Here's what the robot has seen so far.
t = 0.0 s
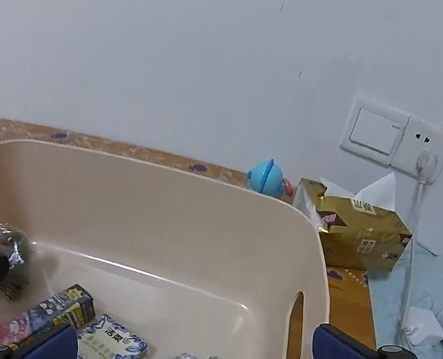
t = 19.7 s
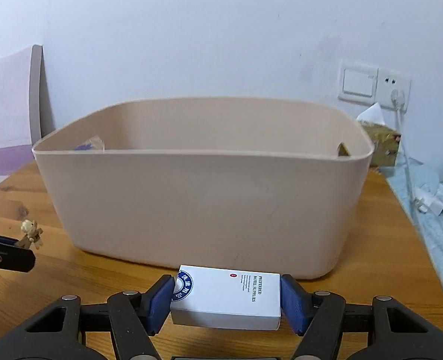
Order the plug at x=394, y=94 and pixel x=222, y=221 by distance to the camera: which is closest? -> pixel x=222, y=221
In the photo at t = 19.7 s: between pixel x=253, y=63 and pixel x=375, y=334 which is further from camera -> pixel x=253, y=63
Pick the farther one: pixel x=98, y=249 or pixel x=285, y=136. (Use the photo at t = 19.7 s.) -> pixel x=285, y=136
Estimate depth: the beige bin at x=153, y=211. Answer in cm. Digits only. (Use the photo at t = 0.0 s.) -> 32.2
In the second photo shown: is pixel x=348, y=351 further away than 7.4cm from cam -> Yes.
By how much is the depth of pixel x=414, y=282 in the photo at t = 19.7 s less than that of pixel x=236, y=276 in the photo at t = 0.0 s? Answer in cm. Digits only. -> 12.4
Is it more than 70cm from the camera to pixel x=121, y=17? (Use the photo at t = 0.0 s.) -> No.
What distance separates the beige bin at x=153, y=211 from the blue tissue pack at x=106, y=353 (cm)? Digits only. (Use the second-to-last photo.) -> 13.1
